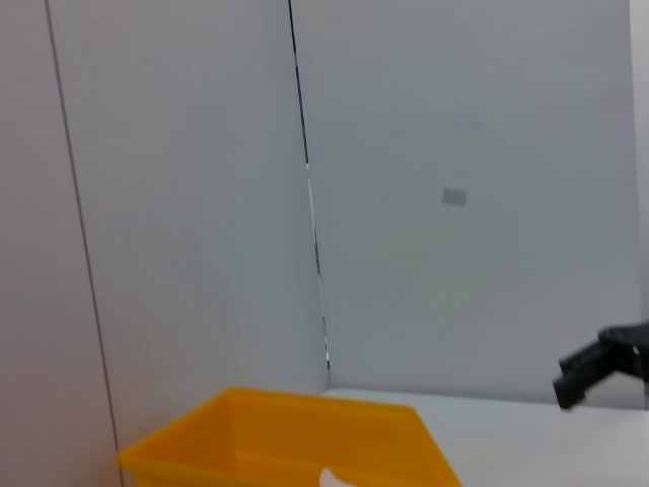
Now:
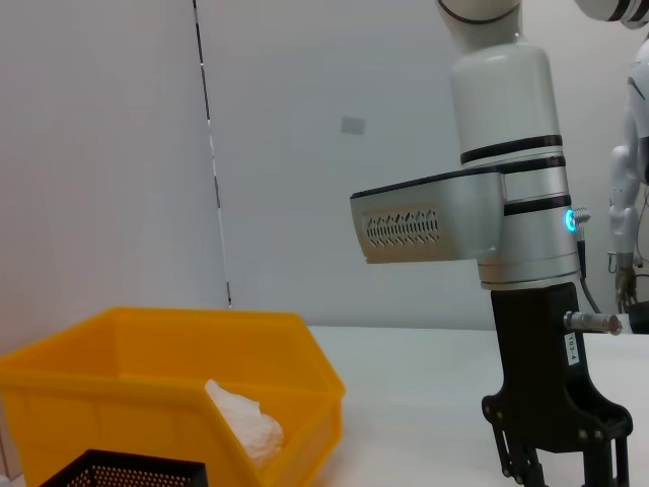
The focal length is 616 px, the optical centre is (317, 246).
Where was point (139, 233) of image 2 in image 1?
[248, 305]
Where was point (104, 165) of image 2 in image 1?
[220, 244]
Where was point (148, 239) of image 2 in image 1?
[256, 310]
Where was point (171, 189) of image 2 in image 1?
[277, 258]
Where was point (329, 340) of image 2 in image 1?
[431, 413]
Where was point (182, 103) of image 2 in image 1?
[286, 176]
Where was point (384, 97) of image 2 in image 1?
[487, 168]
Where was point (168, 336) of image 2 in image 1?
[283, 419]
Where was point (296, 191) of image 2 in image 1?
[395, 257]
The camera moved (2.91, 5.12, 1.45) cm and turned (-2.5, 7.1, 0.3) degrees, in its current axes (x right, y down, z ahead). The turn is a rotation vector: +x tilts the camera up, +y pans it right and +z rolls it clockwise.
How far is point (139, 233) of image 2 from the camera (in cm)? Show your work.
In image 1: (248, 305)
Lens distortion: small
With the camera's turn undone = (248, 305) rotated by (2.5, -7.1, -0.3) degrees = (170, 279)
Shift in y = 279 - 233 = 46 px
Pixels from centre = 279 - 246 = 33 px
Depth = (focal length * move down - pixels from centre * move ahead) / shift = (616 * 5.12 - 33 * 1.45) / 46 = (3153.92 - 47.85) / 46 = 3106.07 / 46 = 67.5 cm
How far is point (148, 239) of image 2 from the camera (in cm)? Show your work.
In image 1: (256, 310)
Lens distortion: small
With the camera's turn undone = (256, 310) rotated by (2.5, -7.1, -0.3) degrees = (178, 284)
Shift in y = 284 - 239 = 45 px
Pixels from centre = 284 - 246 = 38 px
Depth = (focal length * move down - pixels from centre * move ahead) / shift = (616 * 5.12 - 38 * 1.45) / 45 = (3153.92 - 55.1) / 45 = 3098.82 / 45 = 68.9 cm
